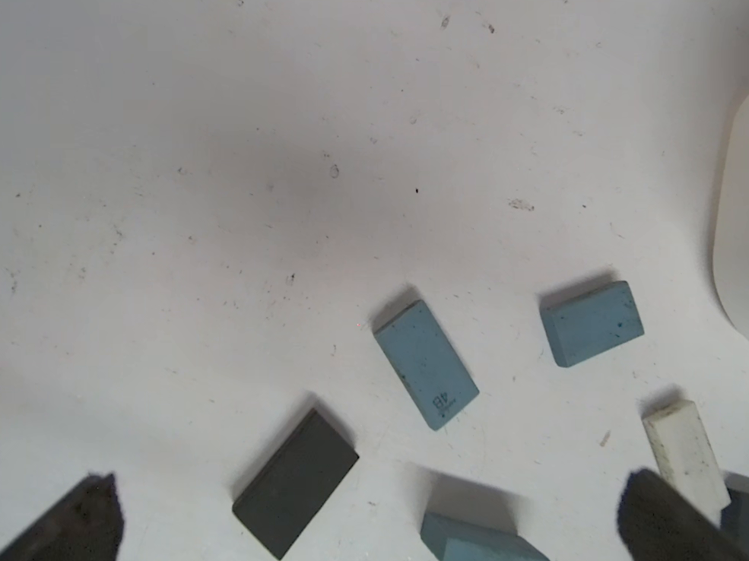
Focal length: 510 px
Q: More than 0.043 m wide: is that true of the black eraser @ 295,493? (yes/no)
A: no
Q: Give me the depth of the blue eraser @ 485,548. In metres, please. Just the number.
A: 0.193
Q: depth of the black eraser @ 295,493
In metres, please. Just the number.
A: 0.193
